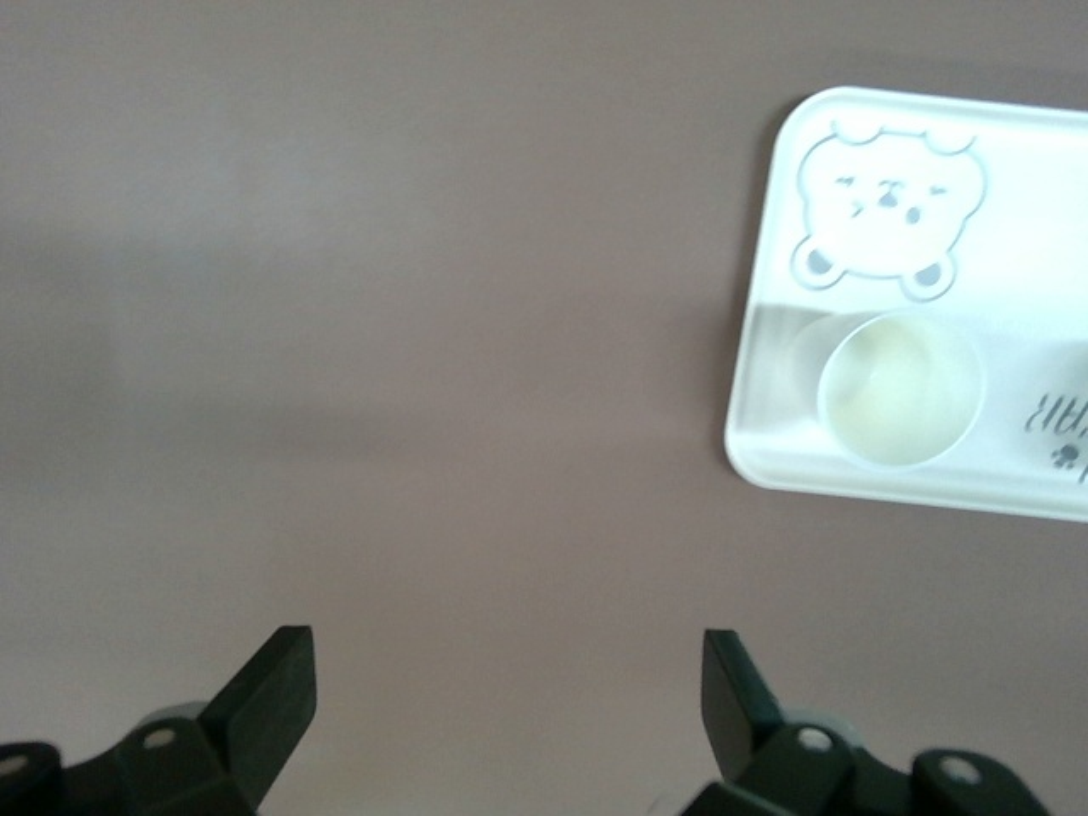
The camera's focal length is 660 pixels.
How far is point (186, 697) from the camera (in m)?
0.452
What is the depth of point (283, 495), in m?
0.414
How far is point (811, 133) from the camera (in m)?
0.349
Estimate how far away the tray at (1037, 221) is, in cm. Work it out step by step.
True span ≈ 22.4 cm
Opposite edges: (902, 503), (945, 99)
Apparent span = √((945 − 902)² + (503 − 99)²) = 406 px
Distance = focal length × true span ÷ apparent span = 660 × 22.4 ÷ 406 = 36.4 cm
